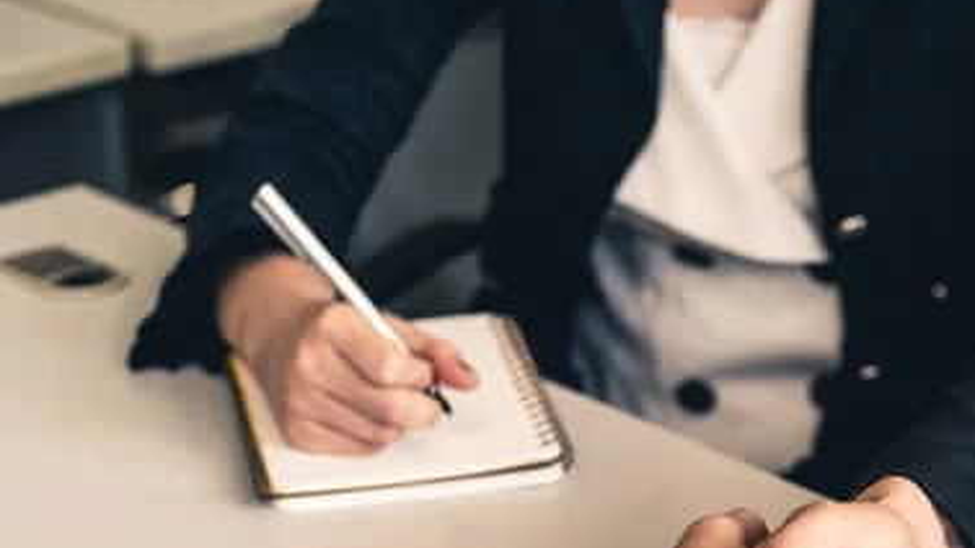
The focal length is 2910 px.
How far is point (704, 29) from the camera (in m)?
1.70
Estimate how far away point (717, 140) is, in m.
1.69
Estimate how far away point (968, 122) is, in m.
1.67
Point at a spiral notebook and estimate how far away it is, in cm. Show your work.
Location: (430, 456)
Edge pixels: (254, 471), (552, 407)
Size in the image = √((552 − 254)² + (471 − 407)²) = 305 px
Physical size ≈ 15.2 cm
Depth = focal length × physical size ÷ size in the image = 2910 × 15.2 ÷ 305 = 145.0 cm
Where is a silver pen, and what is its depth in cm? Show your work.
Location: (327, 267)
Edge pixels: (257, 192), (451, 412)
Size in the image = √((451 − 257)² + (412 − 192)²) = 293 px
Physical size ≈ 14.7 cm
Depth = focal length × physical size ÷ size in the image = 2910 × 14.7 ÷ 293 = 146.0 cm
